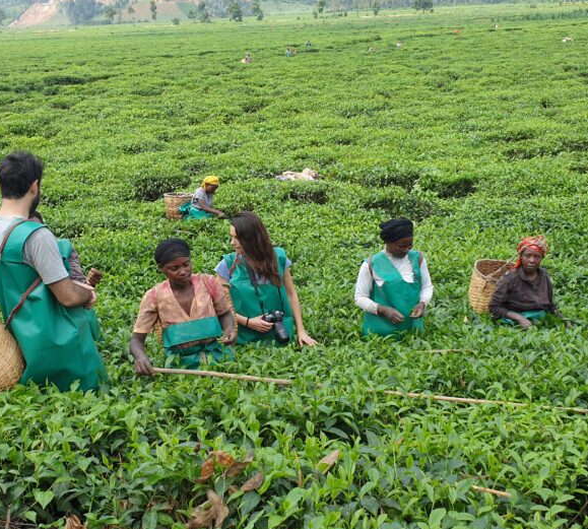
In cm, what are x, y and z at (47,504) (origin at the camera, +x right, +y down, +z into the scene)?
(-122, 118, 307)

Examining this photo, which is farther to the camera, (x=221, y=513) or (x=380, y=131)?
(x=380, y=131)

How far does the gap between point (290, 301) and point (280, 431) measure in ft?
5.47

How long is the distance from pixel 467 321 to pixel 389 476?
3.33m

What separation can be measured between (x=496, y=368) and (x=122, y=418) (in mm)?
2817

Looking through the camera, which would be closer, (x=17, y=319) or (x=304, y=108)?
(x=17, y=319)

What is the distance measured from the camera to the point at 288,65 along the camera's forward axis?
34.0 meters

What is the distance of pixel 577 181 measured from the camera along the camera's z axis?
10998 millimetres

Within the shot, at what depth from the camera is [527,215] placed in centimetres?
927

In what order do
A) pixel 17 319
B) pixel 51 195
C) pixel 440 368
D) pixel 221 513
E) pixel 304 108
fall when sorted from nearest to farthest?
pixel 221 513
pixel 17 319
pixel 440 368
pixel 51 195
pixel 304 108

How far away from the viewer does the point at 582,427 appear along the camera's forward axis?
11.9ft

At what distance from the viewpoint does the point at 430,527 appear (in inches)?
106

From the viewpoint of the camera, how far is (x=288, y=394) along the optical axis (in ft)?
13.1

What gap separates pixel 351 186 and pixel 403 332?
657 cm

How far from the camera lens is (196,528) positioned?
9.74ft

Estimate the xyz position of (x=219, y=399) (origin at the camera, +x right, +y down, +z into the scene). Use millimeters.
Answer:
(-465, 848, 3890)

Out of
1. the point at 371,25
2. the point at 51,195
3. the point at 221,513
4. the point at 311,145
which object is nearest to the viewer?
the point at 221,513

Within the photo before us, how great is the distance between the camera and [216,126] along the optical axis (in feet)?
62.1

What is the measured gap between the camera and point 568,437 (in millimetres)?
3494

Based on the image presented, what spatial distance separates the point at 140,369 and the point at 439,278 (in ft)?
13.9

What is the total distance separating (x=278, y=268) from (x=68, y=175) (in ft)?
32.3

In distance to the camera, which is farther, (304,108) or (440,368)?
(304,108)

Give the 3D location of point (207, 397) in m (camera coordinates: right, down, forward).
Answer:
(-0.56, 0.86, 3.99)
